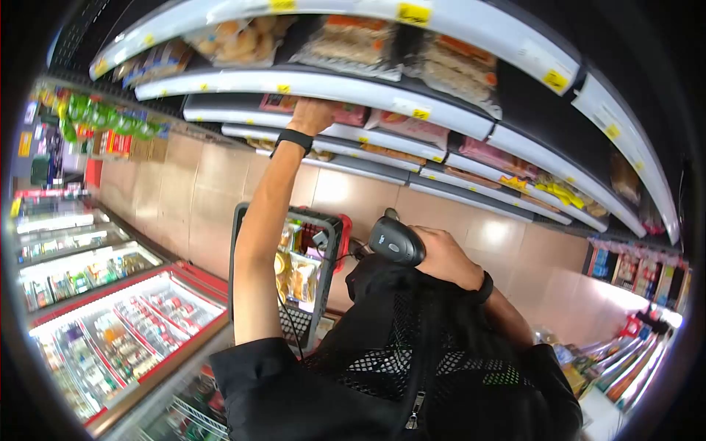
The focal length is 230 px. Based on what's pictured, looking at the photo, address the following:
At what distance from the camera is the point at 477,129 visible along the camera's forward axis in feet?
1.009

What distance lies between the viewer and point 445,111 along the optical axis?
0.305 metres

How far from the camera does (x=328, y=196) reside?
1.413 metres

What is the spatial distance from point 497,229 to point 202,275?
221.5 centimetres

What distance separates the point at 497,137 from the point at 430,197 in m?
1.118

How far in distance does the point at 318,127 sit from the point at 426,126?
25.9 centimetres

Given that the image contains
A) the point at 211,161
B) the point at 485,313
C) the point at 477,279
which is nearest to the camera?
the point at 485,313

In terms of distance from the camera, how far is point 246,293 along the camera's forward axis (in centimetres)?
24.8

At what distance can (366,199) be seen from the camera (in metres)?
1.412

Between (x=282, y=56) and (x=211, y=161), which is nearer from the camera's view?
(x=282, y=56)

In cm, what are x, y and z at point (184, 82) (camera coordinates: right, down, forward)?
(-38.5, -29.4, 33.9)

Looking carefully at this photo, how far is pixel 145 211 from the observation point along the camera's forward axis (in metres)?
1.570

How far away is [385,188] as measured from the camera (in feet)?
4.487

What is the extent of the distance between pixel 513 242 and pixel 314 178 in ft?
4.769

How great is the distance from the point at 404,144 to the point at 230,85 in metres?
0.430

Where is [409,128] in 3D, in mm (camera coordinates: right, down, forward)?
(128, -198, 498)

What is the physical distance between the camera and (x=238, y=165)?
146.6cm

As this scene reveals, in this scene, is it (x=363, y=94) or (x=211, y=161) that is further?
(x=211, y=161)

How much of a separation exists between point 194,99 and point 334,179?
94.9 cm

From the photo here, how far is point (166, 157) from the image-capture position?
1445 mm

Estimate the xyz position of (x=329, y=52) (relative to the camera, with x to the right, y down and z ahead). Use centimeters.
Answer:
(-3.8, -23.4, 27.0)

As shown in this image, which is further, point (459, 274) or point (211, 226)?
point (211, 226)

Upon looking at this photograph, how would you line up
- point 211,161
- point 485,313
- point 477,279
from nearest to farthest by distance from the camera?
point 485,313, point 477,279, point 211,161
